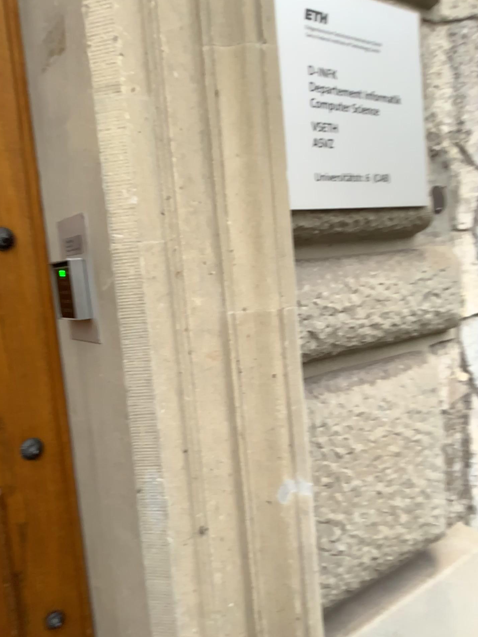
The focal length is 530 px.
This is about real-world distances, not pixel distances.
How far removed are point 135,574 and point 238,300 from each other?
1.53 ft

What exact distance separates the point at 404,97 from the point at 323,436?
2.34ft

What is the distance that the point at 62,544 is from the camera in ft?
3.57

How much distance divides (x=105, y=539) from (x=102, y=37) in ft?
2.76

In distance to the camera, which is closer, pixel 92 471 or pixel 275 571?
pixel 275 571

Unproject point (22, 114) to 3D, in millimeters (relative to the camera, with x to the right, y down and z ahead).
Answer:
(-404, -380, 984)

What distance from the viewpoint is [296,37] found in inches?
36.8

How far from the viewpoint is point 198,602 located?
851mm

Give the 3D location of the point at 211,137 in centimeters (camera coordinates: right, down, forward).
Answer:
(-4, -28, 80)

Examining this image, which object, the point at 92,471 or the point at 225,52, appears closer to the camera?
the point at 225,52

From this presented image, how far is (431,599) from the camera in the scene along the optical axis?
123 cm

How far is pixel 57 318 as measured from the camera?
3.14 feet

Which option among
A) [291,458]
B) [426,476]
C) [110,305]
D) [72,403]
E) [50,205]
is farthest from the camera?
[426,476]

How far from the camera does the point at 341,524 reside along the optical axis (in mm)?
1059

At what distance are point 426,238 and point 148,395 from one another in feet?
2.67

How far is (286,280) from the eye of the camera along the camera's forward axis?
0.85 meters

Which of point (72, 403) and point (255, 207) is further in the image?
point (72, 403)

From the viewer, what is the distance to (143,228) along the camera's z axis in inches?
30.3

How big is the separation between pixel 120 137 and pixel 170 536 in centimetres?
60

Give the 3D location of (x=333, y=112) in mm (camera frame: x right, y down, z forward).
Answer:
(178, -387, 991)

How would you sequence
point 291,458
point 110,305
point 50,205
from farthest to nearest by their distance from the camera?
point 50,205, point 291,458, point 110,305

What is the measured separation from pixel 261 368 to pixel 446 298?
0.61 meters

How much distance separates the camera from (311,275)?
1017 mm
